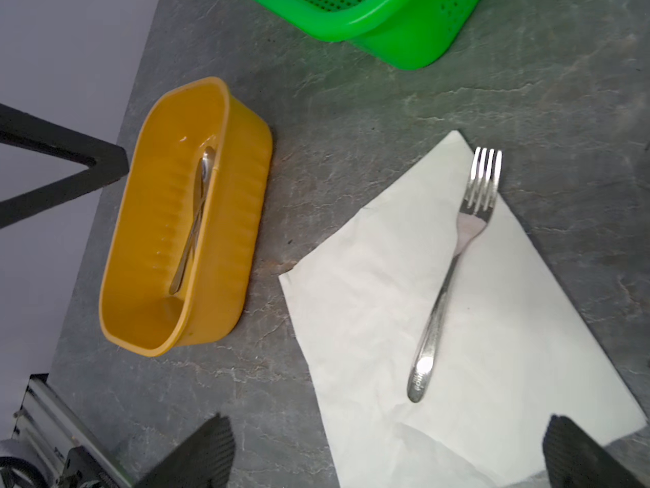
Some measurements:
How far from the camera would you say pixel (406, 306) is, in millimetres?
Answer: Approximately 242 millimetres
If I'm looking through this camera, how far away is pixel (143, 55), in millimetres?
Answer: Approximately 665 millimetres
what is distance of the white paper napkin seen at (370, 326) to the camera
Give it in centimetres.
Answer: Approximately 25.9 centimetres
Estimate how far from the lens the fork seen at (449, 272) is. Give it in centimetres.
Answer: Approximately 22.2 centimetres
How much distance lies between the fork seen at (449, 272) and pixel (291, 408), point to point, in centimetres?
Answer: Approximately 17.3 centimetres
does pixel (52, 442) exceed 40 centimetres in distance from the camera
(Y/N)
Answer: Y
